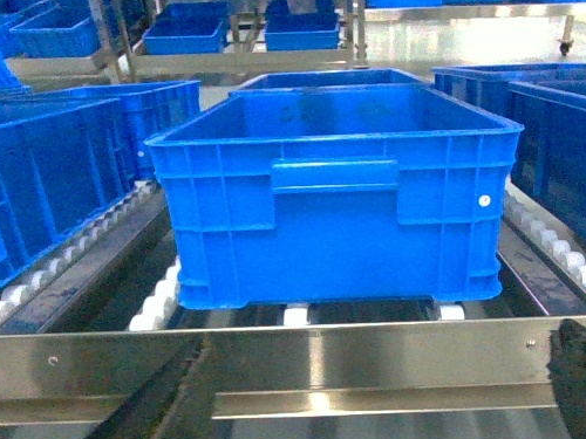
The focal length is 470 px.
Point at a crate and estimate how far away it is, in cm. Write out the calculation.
Position in the image: (354, 192)
Edge pixels: (167, 201), (502, 189)
Size in the image = √((502 - 167)² + (201 - 189)²) = 335 px
Real size ≈ 29.3 cm
Distance = focal length × real size / size in the image = 470 × 29.3 / 335 = 41.1 cm
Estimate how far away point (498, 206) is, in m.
0.416
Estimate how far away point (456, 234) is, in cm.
42.3
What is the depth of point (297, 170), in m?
0.382
